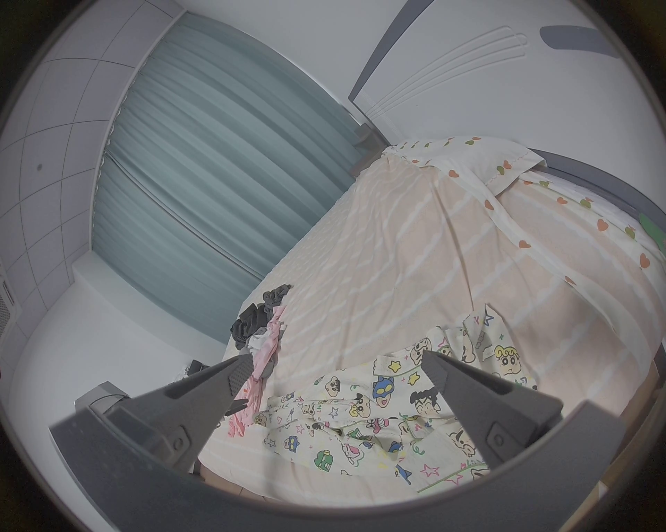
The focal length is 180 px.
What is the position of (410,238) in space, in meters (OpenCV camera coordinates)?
(0.173, -0.061, 0.375)

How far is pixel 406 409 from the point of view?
0.20 m

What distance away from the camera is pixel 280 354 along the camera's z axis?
23.91 inches

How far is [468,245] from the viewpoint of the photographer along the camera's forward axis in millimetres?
277

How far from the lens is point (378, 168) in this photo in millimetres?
685

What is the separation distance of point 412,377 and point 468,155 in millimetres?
461

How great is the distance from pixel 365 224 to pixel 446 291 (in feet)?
1.32

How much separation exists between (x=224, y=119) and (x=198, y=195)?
2.350 ft

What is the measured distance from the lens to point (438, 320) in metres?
0.27

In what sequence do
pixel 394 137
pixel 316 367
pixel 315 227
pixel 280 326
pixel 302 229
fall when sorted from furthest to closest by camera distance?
pixel 302 229 > pixel 315 227 > pixel 394 137 > pixel 280 326 > pixel 316 367

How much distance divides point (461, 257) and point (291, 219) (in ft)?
4.93

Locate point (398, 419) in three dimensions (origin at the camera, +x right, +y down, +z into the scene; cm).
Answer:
(10.0, 23.3, 21.2)

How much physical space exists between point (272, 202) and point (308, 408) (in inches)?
60.22

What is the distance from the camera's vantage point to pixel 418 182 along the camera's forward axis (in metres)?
0.39

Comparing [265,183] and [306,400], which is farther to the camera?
[265,183]

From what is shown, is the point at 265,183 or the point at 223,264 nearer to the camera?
the point at 265,183

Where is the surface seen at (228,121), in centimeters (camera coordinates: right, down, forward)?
(-84.6, -117.9, 107.4)

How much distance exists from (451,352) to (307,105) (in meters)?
1.72

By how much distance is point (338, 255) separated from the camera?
2.304 feet

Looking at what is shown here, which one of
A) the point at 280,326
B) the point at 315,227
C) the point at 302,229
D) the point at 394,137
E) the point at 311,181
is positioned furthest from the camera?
the point at 302,229

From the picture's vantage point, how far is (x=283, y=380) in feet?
1.64

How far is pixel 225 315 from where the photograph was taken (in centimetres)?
217.4
